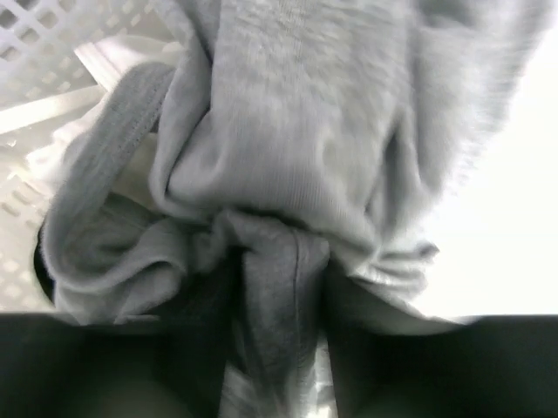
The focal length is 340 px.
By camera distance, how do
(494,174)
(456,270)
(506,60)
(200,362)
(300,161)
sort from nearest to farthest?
(200,362) < (300,161) < (506,60) < (494,174) < (456,270)

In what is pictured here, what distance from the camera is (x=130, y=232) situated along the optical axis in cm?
12.3

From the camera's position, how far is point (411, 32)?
0.387 feet

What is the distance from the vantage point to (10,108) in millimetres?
166

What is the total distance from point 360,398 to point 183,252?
0.075 metres

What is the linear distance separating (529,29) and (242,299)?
0.476 ft

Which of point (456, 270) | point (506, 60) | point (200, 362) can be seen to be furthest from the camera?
point (456, 270)

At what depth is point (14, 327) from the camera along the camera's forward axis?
0.109ft

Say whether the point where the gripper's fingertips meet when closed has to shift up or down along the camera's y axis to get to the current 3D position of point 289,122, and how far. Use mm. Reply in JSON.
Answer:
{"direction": "up", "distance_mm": 46}

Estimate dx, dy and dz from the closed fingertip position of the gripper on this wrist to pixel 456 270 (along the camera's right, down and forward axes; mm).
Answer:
(175, 38, 186)

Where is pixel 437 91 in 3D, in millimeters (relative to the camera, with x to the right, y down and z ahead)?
(56, -44, 122)

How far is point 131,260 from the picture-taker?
11.6cm

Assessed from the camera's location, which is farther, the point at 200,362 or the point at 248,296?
the point at 248,296

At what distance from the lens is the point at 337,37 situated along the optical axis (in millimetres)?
111

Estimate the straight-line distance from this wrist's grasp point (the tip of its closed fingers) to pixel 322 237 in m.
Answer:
0.041

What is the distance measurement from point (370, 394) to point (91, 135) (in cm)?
10.8

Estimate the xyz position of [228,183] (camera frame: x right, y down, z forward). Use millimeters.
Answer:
(-17, -10, 109)

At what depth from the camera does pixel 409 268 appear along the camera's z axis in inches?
6.09

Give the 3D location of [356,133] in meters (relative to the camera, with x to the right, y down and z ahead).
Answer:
(0.025, -0.027, 0.113)

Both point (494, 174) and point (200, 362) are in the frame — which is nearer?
point (200, 362)

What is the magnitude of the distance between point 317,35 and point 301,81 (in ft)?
0.055

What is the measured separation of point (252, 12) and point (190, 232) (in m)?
0.077

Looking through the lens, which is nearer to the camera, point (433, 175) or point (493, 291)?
point (433, 175)

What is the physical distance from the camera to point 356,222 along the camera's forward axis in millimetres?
113

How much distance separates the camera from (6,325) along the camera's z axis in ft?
0.110

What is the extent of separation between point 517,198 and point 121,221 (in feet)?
1.202

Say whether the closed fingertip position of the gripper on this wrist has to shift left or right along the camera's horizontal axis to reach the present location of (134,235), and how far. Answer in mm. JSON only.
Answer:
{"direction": "left", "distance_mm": 51}
